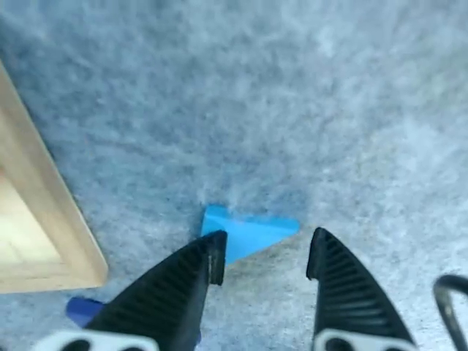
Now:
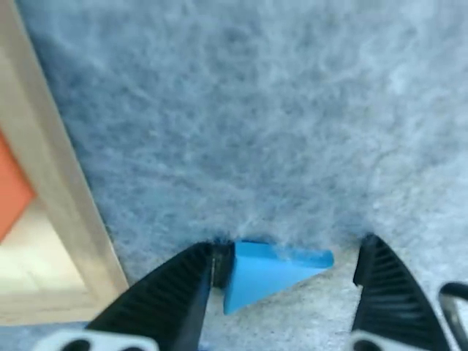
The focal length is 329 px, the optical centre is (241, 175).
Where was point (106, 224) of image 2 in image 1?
[73, 194]
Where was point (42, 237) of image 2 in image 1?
[16, 206]
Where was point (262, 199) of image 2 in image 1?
[216, 167]
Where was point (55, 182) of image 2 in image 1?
[14, 149]
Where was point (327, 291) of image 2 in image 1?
[297, 262]
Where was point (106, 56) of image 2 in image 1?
[47, 28]
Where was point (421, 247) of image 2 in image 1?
[383, 215]
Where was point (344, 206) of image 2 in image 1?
[297, 173]
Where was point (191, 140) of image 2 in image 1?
[136, 107]
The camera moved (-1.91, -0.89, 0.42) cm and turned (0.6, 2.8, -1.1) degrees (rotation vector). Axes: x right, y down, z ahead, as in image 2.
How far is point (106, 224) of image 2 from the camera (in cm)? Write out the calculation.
In image 1: (73, 194)
Lens distortion: small
Without the rotation = (73, 194) rotated by (-0.6, -2.8, 1.1) degrees = (52, 195)
Disparity in x = 52 − 106 = -54 px
Pixels from centre = 52 − 241 = -189 px
Depth = (focal length × move right − pixels from centre × move ahead) / disparity = (329 × (-1.91) − (-189) × 0.42) / (-54) = (-628.39 − (-79.38)) / (-54) = -549.01 / (-54) = 10.2 cm
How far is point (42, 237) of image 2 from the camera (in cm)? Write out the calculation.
In image 1: (16, 206)
Lens distortion: small
Without the rotation = (16, 206) rotated by (-0.6, -2.8, 1.1) degrees = (-9, 206)
Disparity in x = -9 − 42 = -51 px
Pixels from centre = -9 − 241 = -250 px
Depth = (focal length × move right − pixels from centre × move ahead) / disparity = (329 × (-1.91) − (-250) × 0.42) / (-51) = (-628.39 − (-105)) / (-51) = -523.39 / (-51) = 10.3 cm
